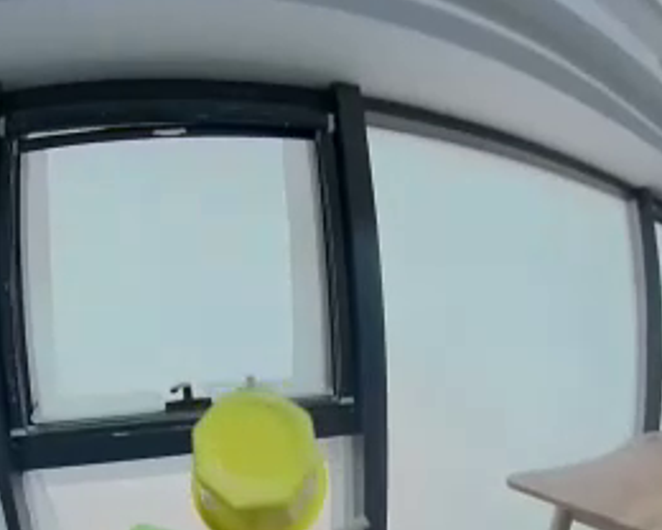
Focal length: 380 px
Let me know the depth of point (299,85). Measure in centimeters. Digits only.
111.5
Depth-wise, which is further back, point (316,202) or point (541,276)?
point (541,276)
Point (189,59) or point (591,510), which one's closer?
point (591,510)
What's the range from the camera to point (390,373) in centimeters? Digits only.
107.6
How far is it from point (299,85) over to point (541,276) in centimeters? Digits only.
106.2
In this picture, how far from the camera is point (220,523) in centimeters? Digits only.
11.8
